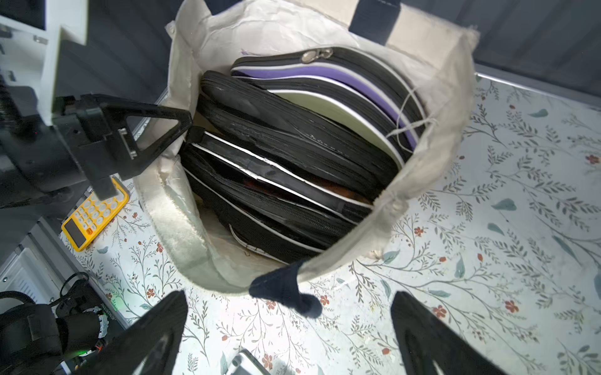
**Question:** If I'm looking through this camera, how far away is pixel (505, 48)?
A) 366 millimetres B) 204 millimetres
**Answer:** A) 366 millimetres

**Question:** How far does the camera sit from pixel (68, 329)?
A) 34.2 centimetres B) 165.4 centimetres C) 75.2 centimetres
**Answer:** A) 34.2 centimetres

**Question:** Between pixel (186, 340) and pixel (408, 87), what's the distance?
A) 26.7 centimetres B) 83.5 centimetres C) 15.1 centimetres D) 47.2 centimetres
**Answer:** D) 47.2 centimetres

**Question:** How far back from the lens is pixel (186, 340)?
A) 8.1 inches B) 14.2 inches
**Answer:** B) 14.2 inches

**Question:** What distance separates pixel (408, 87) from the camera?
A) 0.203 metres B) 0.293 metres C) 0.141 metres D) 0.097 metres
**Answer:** A) 0.203 metres

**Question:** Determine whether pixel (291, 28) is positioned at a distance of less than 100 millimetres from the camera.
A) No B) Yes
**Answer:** A) No

